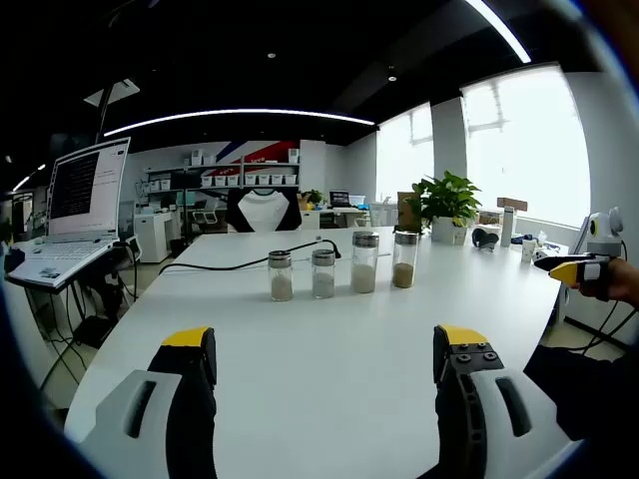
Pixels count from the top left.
The vector from the surface at <261, 173> to the surface at <393, 324> has a length of 5.07 m.
The z-distance from the camera to the surface at <366, 361> is 0.22 m.
Measured point to point, the surface at <186, 144> and the surface at <450, 109> are 5.62 m apart.
The surface at <210, 277> sits 0.46 m from the camera.
Seen from the camera, the surface at <393, 324> lies at a depth of 0.30 m.
The surface at <366, 361> lies at a distance from the surface at <210, 277> of about 0.42 m.
